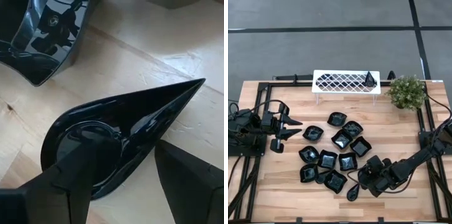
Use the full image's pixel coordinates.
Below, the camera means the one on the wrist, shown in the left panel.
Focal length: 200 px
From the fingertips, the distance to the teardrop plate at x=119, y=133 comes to 0.5 inches.
